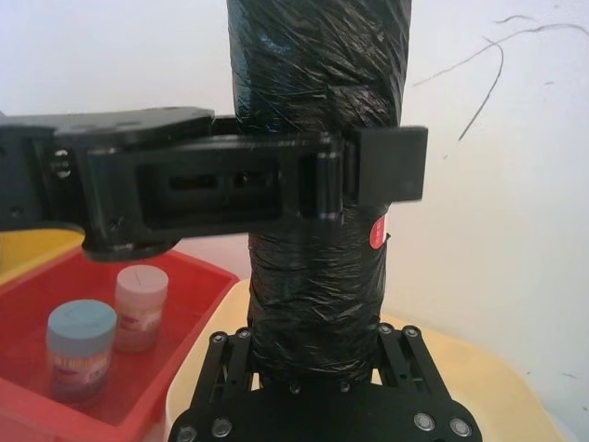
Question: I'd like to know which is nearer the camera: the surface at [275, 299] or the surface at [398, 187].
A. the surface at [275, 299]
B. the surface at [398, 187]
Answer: B

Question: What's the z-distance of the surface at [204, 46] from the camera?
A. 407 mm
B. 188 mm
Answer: A

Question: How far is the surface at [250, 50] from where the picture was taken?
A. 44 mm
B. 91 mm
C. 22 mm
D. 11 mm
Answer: B

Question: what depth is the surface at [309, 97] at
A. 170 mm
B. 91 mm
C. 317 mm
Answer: B

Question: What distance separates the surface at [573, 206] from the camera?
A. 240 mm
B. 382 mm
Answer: B

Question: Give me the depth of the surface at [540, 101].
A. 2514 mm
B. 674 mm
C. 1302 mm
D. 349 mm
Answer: D

